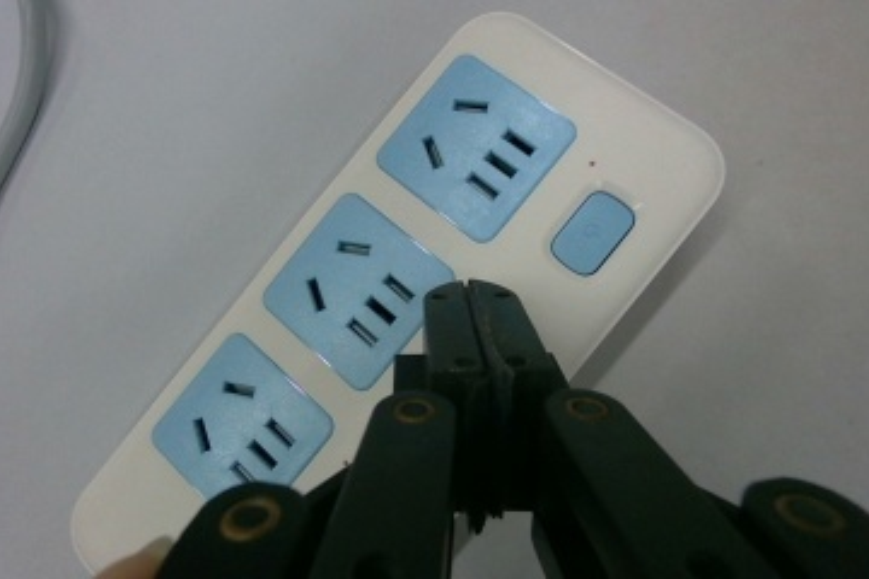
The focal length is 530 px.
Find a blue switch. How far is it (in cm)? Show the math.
Position in the image: (592, 230)
Edge pixels: (564, 266), (619, 201)
Size in the image = √((619 - 564)² + (266 - 201)²) = 85 px
Real size ≈ 1.8 cm
Distance = focal length · real size / size in the image = 530 · 1.8 / 85 = 11.2 cm
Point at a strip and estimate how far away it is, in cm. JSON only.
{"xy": [638, 145], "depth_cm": 11.4}
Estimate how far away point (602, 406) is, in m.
0.071
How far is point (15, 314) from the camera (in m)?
0.171
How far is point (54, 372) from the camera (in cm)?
16.6
